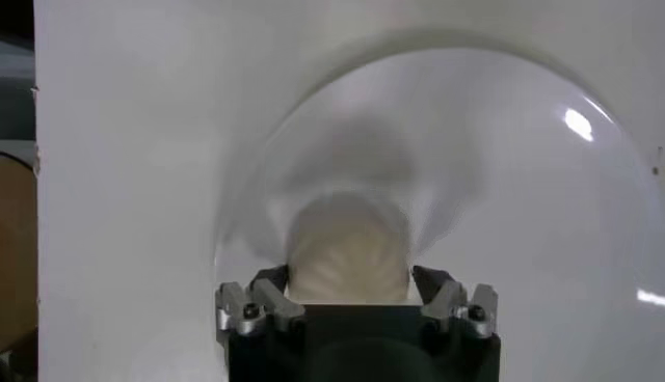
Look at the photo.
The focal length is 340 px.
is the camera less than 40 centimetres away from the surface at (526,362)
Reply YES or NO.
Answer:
YES
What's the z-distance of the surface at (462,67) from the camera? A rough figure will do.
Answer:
22 centimetres
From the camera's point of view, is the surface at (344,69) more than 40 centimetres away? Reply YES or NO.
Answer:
NO
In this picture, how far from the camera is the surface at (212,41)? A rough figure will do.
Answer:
23 centimetres
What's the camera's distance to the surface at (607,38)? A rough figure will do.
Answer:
24 centimetres
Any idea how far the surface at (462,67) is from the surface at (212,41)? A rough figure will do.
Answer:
17 centimetres
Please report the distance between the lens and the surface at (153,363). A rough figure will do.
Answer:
24 centimetres
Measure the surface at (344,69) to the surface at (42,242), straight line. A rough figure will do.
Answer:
24 centimetres
